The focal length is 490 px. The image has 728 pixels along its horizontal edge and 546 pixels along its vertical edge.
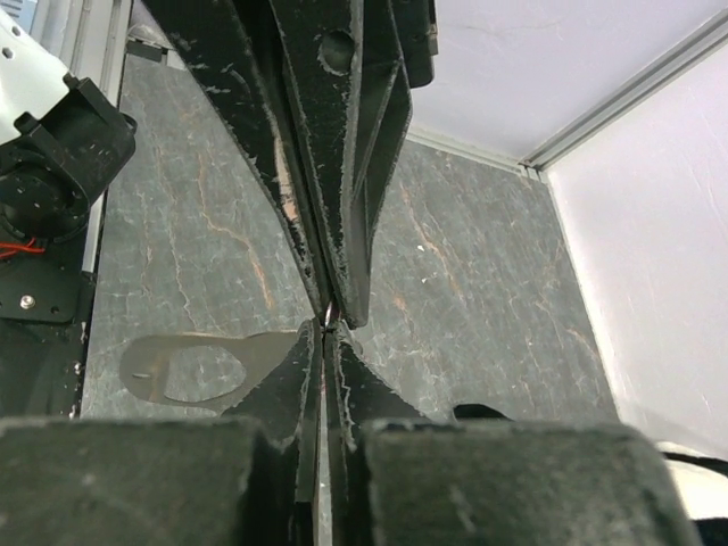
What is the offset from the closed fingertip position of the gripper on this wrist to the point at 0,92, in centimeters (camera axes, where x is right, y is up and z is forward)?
(-20.7, 12.6, 13.1)

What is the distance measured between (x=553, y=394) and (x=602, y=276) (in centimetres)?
24.7

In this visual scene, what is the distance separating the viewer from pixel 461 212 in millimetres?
729

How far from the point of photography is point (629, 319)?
77.4cm

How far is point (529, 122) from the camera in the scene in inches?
33.62

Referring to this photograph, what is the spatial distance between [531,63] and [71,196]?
65.6cm

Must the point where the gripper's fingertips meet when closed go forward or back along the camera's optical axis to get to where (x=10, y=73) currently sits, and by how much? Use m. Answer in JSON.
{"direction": "forward", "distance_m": 0.134}

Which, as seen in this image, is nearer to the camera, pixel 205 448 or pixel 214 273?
pixel 205 448

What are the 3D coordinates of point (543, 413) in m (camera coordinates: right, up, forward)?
(0.230, -0.181, 0.650)

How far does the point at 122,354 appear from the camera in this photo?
406 millimetres

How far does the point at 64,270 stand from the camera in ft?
1.31

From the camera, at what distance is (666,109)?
76.2 centimetres

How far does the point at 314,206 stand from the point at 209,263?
15.32 inches

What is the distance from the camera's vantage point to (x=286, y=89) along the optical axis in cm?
10.8

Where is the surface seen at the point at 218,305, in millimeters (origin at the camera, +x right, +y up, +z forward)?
(-142, -32, 471)

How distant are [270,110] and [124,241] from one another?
0.39 metres

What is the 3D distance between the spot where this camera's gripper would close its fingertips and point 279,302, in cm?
36.8

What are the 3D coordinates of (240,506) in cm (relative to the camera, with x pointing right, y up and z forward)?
(-0.8, -1.5, 3.2)

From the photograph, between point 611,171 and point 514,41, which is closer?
point 514,41

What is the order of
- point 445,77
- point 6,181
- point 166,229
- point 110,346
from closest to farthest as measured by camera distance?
point 6,181 → point 110,346 → point 166,229 → point 445,77

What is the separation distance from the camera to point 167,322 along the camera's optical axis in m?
0.44

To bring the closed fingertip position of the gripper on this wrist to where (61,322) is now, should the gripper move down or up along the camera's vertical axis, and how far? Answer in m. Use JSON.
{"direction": "down", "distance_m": 0.023}

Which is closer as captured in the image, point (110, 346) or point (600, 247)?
point (110, 346)

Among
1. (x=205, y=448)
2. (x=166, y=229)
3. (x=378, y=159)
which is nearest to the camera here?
(x=205, y=448)

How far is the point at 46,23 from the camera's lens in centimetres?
49.1

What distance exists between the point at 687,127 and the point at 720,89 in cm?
5.8

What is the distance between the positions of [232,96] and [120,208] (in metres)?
0.40
